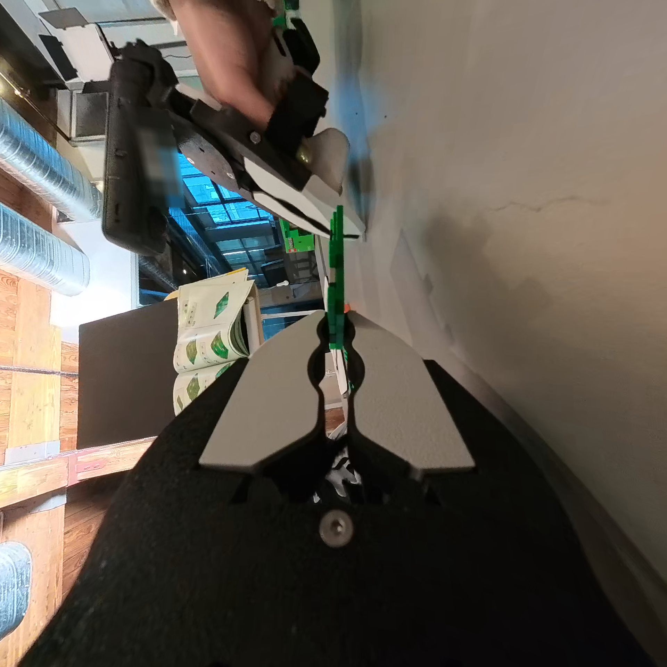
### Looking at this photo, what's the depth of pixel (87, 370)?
64 cm

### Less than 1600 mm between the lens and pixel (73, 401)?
No

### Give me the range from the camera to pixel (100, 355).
64 cm

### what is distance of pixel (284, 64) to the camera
19 cm

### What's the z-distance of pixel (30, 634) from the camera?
210 cm

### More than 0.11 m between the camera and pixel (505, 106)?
No

